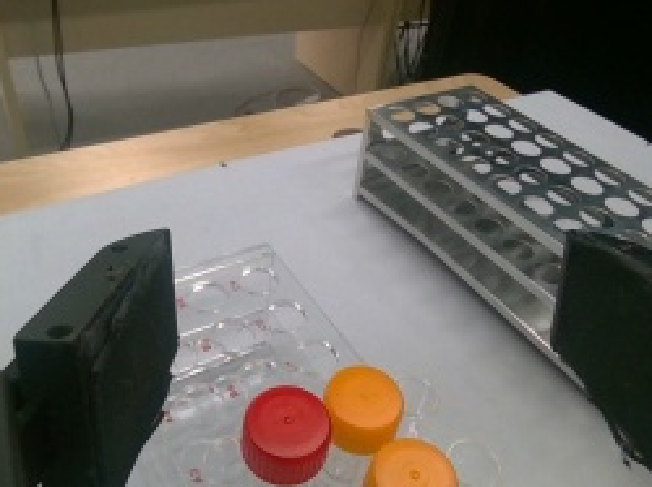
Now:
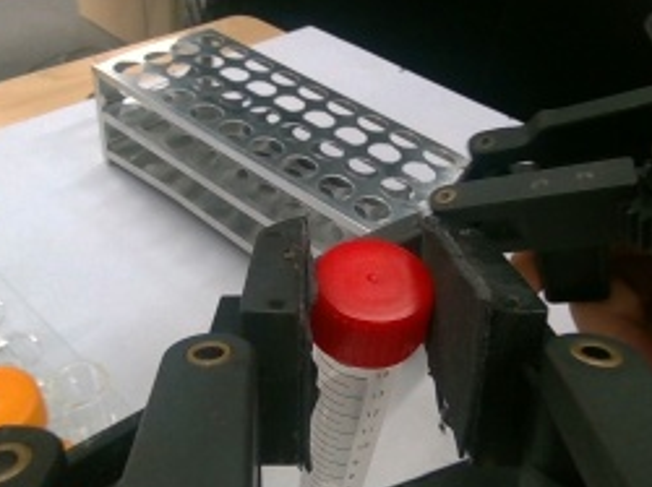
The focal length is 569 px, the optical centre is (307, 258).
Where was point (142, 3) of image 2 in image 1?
[356, 52]
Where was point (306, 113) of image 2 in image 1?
[571, 176]
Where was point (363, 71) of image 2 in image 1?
[605, 139]
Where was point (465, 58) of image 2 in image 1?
out of view
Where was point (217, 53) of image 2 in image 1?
[480, 109]
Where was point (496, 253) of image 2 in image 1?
moved
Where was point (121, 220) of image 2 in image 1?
[366, 251]
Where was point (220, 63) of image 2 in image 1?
[484, 119]
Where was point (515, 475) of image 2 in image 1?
on the gripper
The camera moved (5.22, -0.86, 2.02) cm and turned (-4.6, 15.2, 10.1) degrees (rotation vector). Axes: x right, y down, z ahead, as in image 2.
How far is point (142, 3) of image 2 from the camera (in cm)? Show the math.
Match in image 1: (356, 52)
Lens distortion: small
Without the rotation = (356, 52) rotated by (4.6, -15.2, -10.1) degrees = (160, 2)
Parallax in x = 160 - 142 = 18 px
Pixels from centre = 160 - 307 = -147 px
Depth = (focal length × move right - pixels from centre × move ahead) / parallax = (569 × 5.22 - (-147) × 2.02) / 18 = (2970.18 - (-296.94)) / 18 = 3267.12 / 18 = 181.5 cm
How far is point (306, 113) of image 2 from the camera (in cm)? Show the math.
Match in image 1: (571, 176)
Lens distortion: small
Without the rotation = (571, 176) rotated by (4.6, -15.2, -10.1) degrees = (387, 107)
Parallax in x = 387 - 306 = 81 px
Pixels from centre = 387 - 307 = 80 px
Depth = (focal length × move right - pixels from centre × move ahead) / parallax = (569 × 5.22 - 80 × 2.02) / 81 = (2970.18 - 161.6) / 81 = 2808.58 / 81 = 34.7 cm
